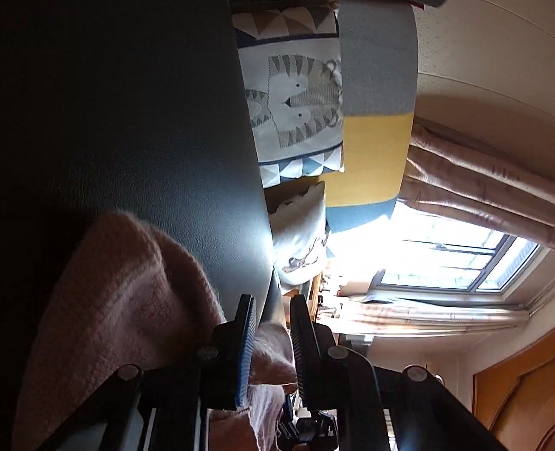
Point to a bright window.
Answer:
(449, 258)

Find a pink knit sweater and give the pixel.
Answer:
(122,309)

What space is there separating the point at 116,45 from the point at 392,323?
2.301m

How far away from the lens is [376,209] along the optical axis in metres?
1.017

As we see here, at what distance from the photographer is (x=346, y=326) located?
204.0cm

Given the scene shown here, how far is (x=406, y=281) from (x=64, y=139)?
2262mm

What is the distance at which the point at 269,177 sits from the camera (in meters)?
0.716

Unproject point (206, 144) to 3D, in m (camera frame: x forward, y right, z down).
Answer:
(0.157, -0.045, -0.052)

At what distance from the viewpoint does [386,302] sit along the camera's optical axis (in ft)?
6.555

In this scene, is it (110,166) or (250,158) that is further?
(250,158)

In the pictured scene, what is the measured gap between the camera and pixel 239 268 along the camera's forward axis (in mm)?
238

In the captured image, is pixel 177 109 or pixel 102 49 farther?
pixel 177 109

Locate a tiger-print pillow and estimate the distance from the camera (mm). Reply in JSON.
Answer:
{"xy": [296, 92], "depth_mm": 556}

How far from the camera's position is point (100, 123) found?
0.075m

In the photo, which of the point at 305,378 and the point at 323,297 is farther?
the point at 323,297

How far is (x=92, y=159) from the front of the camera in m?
0.075

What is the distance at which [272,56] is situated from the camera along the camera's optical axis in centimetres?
48.1

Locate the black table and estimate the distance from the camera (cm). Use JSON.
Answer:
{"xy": [109, 84], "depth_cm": 7.4}

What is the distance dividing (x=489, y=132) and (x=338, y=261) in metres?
1.147

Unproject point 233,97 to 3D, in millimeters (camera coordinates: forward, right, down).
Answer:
(184, -34, -99)

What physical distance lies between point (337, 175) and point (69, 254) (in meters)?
0.871
